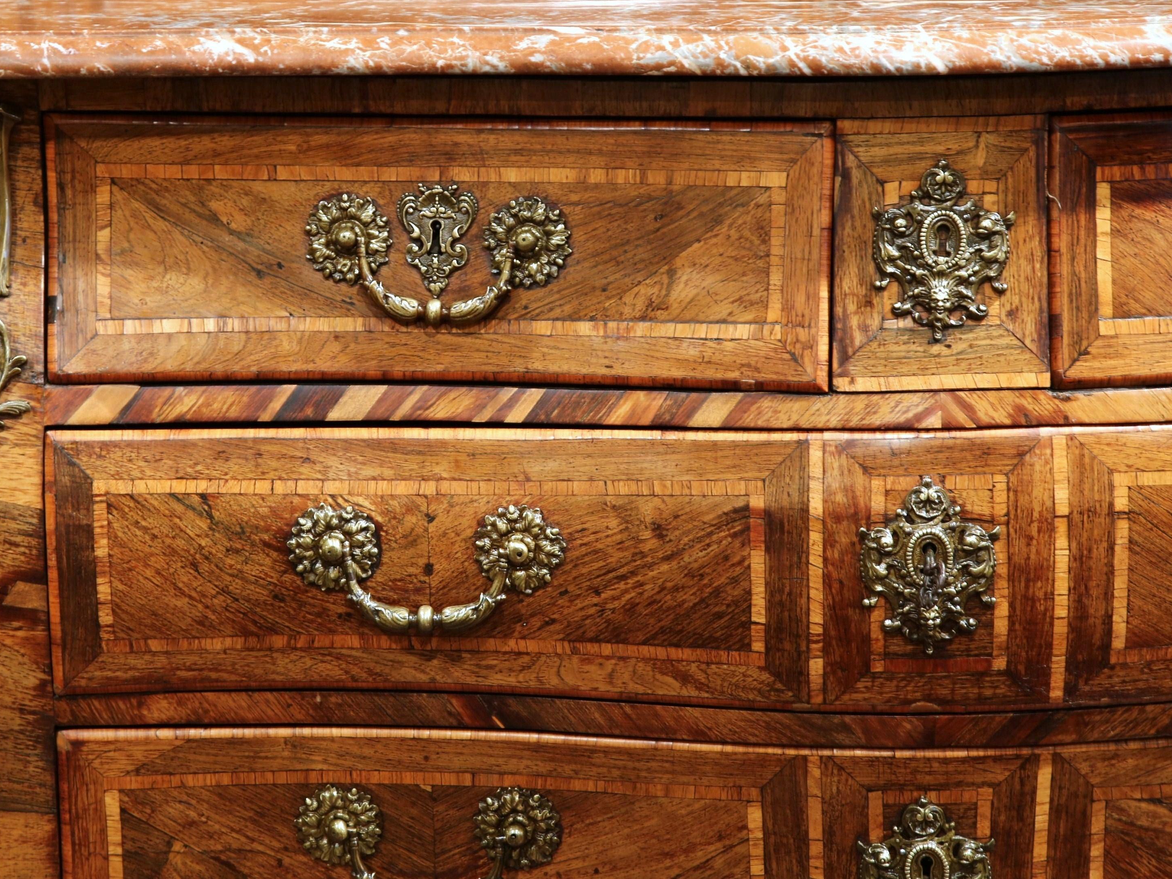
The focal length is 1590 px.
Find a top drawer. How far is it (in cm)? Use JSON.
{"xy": [442, 290], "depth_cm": 93.9}
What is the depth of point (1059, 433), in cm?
92.7
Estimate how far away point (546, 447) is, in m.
0.94
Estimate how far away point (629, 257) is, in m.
0.93
